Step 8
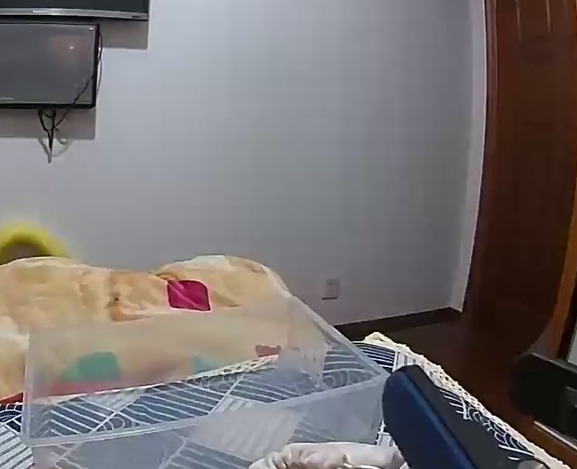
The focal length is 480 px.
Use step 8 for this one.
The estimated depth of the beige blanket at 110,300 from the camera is 0.8 m.
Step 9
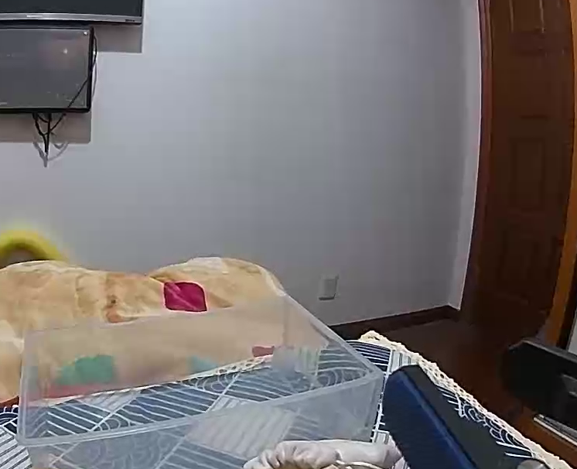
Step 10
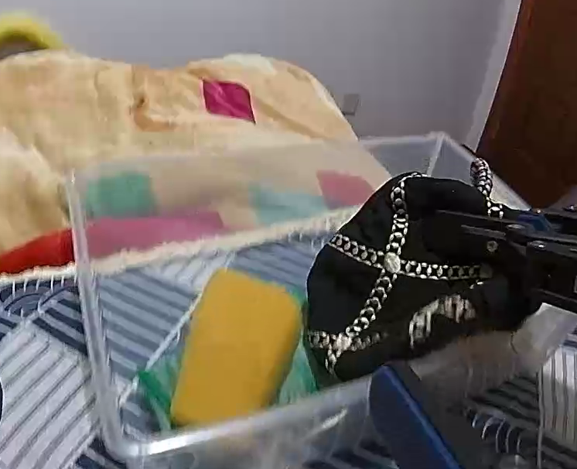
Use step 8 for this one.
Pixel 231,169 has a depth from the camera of 1.8 m.
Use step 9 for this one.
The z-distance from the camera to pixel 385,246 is 2.3 m.
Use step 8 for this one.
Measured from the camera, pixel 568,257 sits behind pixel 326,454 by 1.0 m.
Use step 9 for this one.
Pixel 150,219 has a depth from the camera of 1.7 m.
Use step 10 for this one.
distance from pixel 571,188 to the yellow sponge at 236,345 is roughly 2.1 m
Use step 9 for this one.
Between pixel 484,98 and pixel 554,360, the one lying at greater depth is pixel 484,98.
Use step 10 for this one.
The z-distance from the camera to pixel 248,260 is 0.3 m.
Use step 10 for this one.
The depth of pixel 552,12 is 1.8 m.
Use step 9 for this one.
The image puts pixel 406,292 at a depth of 2.4 m.
